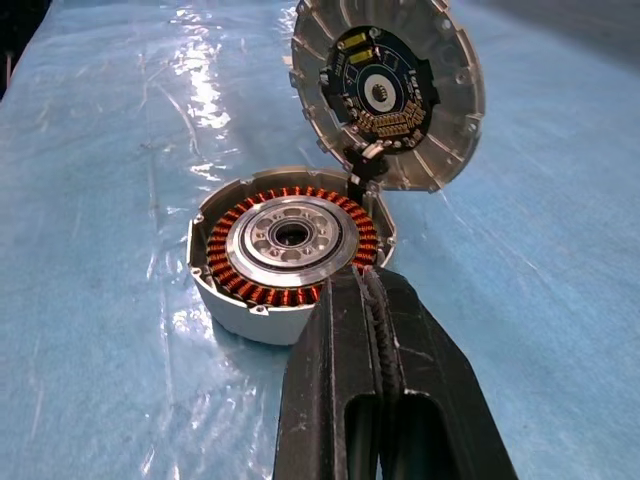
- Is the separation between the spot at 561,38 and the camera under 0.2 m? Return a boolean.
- False
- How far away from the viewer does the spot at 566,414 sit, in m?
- 0.145 m.
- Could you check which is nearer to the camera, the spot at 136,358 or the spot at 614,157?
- The spot at 136,358.
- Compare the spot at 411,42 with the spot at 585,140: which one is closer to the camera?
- The spot at 411,42.
